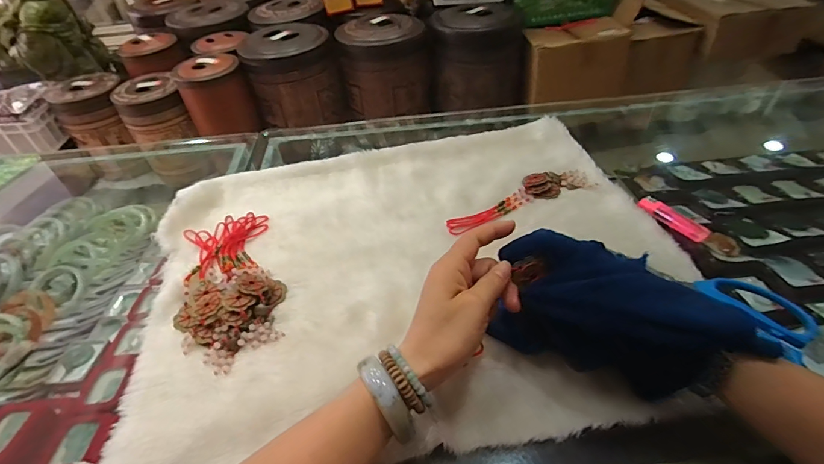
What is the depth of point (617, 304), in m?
0.294
